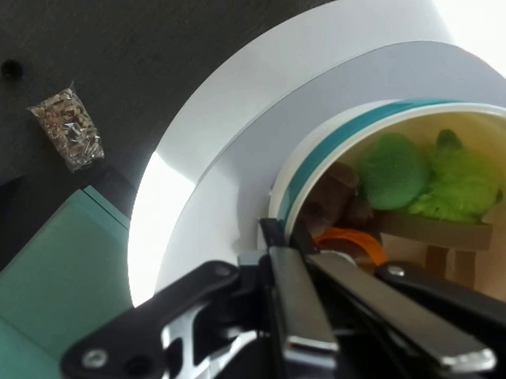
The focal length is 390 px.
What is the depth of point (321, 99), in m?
0.226
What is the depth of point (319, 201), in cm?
17.7
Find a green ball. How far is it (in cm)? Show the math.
Location: (394, 170)
Endpoints: (366, 195), (419, 149)
Size in the image = sqrt((419 - 366)^2 + (195 - 149)^2) = 70 px
True size ≈ 3.1 cm
Depth = focal length * true size / size in the image = 390 * 3.1 / 70 = 17.3 cm
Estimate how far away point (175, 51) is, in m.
1.352
